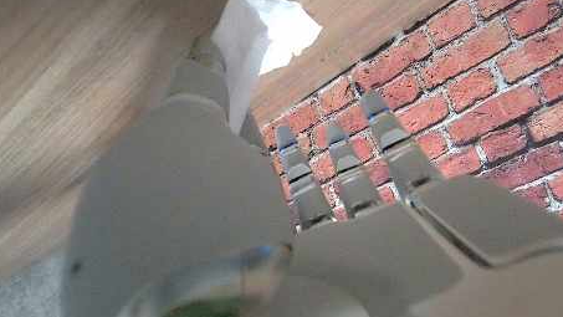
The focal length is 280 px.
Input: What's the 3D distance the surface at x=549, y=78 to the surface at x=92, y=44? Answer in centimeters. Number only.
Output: 79.9
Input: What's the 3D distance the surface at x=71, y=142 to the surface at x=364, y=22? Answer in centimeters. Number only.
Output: 35.4
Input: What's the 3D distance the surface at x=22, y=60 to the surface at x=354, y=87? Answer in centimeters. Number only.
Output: 64.9
